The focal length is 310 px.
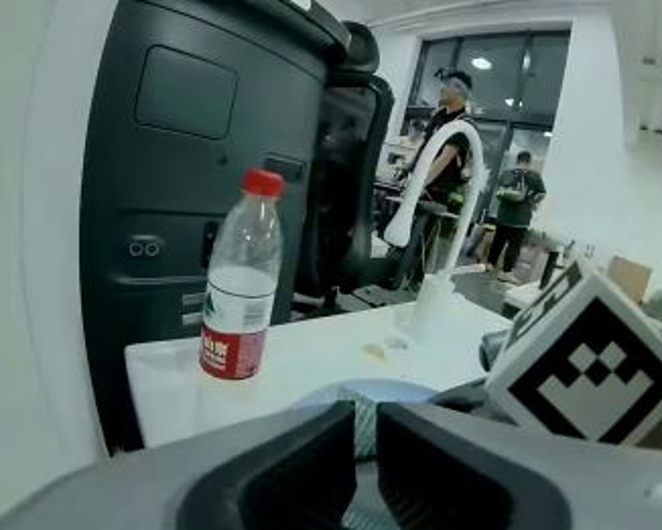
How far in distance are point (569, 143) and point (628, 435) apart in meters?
5.325

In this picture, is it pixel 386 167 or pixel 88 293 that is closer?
pixel 88 293

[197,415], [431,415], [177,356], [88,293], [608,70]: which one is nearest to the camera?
[431,415]

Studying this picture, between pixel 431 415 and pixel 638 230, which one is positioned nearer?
pixel 431 415

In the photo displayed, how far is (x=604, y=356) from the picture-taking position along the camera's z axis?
3.39 inches

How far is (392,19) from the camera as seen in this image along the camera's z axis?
5547 mm

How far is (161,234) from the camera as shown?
48.8 cm

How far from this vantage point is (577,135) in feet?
11.572

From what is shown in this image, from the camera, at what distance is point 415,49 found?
5790 millimetres

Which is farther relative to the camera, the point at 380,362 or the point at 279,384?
the point at 380,362

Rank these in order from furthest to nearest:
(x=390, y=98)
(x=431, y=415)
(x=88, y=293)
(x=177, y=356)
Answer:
(x=390, y=98) → (x=88, y=293) → (x=177, y=356) → (x=431, y=415)

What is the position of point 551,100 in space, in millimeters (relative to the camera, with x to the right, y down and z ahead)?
(3705, -2834, 4041)

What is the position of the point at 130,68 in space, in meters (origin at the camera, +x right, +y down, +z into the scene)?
(-0.298, -0.281, 0.364)

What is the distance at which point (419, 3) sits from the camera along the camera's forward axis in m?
5.068

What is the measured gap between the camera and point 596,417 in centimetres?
8.5

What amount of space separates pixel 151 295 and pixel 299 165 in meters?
0.397

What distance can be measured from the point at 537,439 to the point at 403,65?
7634 millimetres

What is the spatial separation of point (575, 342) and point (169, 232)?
551 mm

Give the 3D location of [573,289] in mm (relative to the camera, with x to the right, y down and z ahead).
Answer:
(96, 11, 100)

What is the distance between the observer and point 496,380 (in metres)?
0.105

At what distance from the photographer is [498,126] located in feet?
15.985

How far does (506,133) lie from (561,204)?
1.817m

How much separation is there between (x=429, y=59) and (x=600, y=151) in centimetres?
429.6
